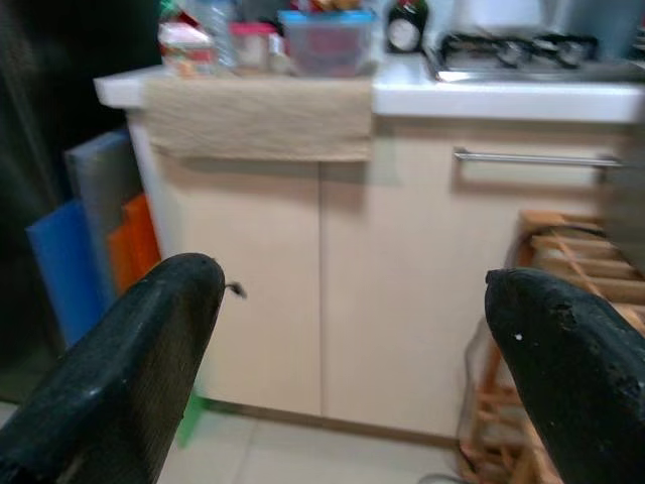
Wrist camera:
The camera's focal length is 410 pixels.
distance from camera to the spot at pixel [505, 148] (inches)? The spot at pixel [505, 148] sits about 21.4 inches away.
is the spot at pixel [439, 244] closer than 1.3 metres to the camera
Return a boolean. True
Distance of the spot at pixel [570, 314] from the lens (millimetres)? About 71 millimetres.
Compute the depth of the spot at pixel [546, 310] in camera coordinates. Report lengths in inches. Approximately 3.0 inches.
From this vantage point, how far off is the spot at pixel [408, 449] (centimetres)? The depth is 86.2 centimetres.
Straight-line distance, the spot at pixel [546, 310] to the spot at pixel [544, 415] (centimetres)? Close to 2.1 centimetres.
